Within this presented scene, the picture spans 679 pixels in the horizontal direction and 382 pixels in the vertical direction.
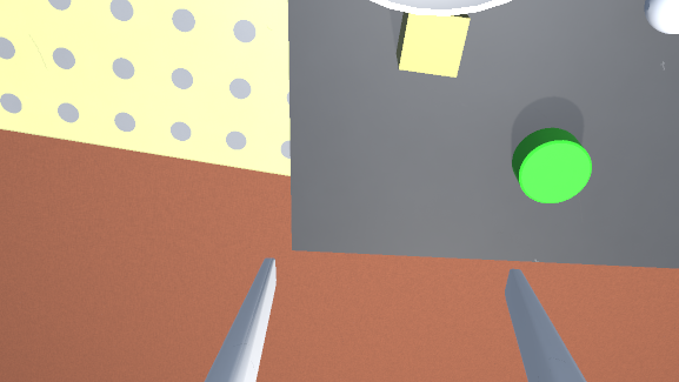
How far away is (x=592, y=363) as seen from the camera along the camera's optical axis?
1327mm

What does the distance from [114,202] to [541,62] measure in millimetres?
1020

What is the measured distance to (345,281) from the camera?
123.6 cm

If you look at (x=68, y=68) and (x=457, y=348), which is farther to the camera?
(x=457, y=348)

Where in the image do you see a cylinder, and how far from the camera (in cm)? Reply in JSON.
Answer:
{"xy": [551, 166], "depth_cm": 33.9}

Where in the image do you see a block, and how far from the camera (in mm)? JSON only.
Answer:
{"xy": [432, 44], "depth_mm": 295}

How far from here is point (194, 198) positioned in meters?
1.146

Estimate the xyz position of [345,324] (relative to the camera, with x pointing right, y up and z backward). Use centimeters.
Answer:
(1.4, -31.1, -129.8)

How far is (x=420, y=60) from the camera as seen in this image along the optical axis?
0.300 m

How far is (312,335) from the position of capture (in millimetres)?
1319

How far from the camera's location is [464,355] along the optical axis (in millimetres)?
1331

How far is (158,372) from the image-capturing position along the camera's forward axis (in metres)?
1.400

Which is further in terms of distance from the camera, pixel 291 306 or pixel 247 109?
pixel 291 306

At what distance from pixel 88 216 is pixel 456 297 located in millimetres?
809

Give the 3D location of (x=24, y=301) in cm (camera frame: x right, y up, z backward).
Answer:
(-72.6, -25.5, -130.4)

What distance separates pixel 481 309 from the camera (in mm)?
1259

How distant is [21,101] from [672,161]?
41.9cm

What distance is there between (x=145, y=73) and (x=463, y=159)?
20.7cm
